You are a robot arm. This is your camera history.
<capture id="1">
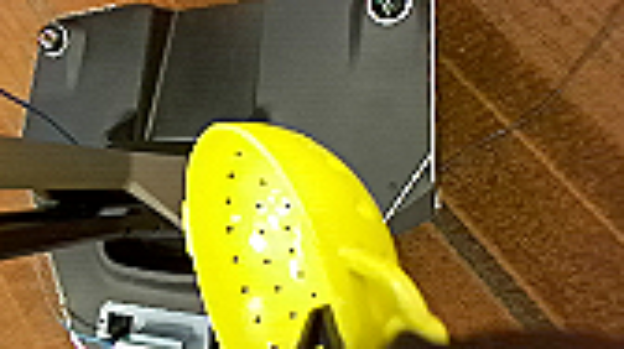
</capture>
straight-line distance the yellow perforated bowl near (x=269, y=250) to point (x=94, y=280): 16 inches.
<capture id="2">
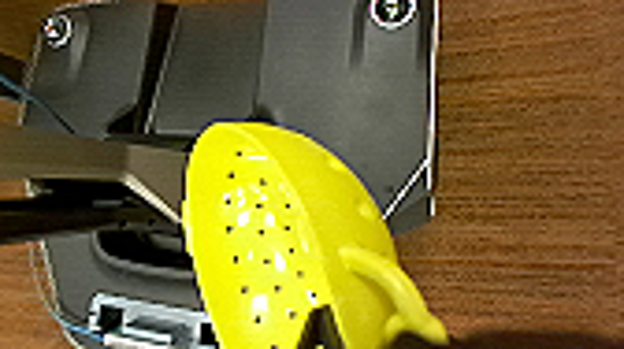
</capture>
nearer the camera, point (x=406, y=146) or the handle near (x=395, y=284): The handle near (x=395, y=284).
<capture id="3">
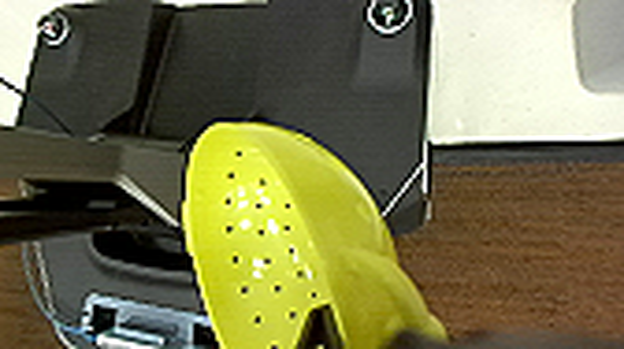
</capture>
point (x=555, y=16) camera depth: 25 inches.
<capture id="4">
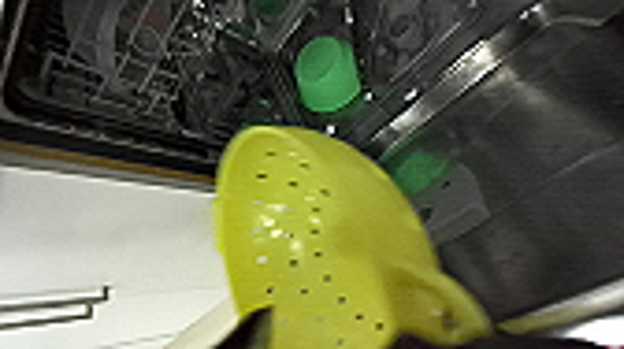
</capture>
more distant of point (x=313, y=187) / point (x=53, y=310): Point (x=53, y=310).
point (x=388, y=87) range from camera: 30 inches.
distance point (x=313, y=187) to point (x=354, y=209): 3 inches.
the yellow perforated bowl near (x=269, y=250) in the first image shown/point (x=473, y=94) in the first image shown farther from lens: Point (x=473, y=94) in the first image shown.
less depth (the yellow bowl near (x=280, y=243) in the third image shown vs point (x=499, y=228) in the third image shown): The yellow bowl near (x=280, y=243) in the third image shown.
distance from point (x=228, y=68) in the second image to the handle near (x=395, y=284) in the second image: 19 inches.
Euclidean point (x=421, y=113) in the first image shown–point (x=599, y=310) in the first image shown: 22 inches.
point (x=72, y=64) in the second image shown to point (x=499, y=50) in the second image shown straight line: 30 inches.
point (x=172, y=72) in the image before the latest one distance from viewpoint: 21 inches.
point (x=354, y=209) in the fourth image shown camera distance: 6 inches.
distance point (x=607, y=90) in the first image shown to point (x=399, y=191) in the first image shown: 21 inches.
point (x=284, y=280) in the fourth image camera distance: 9 inches.
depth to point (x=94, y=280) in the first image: 18 inches.
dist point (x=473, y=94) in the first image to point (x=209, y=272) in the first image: 25 inches.
